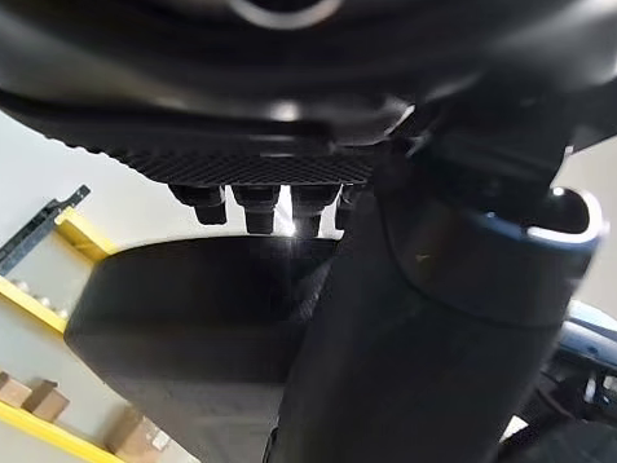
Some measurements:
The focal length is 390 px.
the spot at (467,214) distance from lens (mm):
61
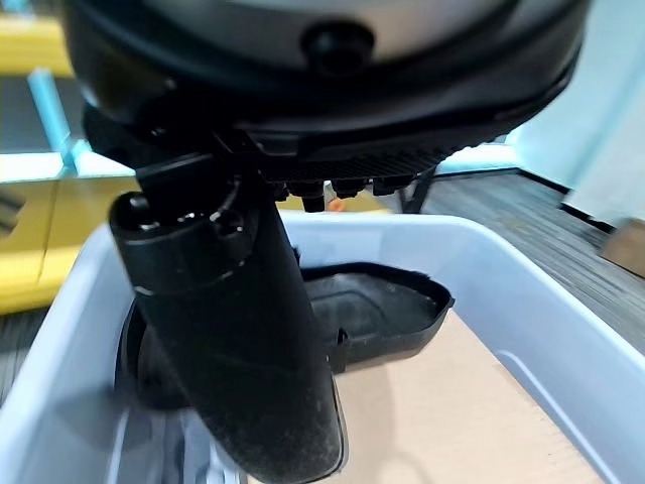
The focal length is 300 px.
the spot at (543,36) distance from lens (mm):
44
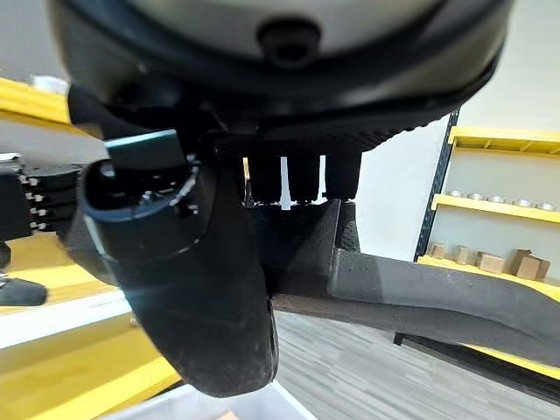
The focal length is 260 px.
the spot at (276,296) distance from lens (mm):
86
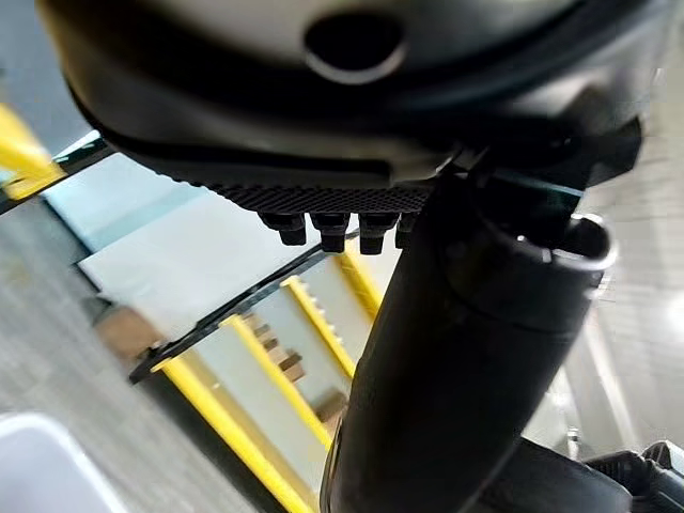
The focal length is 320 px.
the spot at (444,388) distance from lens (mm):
72
